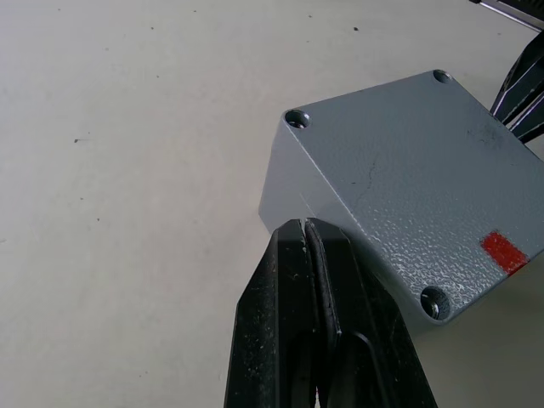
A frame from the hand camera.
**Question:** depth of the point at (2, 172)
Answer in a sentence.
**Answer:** In camera coordinates, the point at (2, 172) has a depth of 13.2 centimetres.

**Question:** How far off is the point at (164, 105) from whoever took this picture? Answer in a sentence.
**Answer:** Relative to the camera, the point at (164, 105) sits at a depth of 16.7 centimetres.

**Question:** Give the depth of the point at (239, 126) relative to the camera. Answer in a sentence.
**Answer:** In this image, the depth of the point at (239, 126) is roughly 16.8 centimetres.

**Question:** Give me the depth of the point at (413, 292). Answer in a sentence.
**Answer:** The point at (413, 292) lies at roughly 7.9 centimetres from the camera.

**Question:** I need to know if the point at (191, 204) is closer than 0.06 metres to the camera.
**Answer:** No.

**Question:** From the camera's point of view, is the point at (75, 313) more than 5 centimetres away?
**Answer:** Yes.

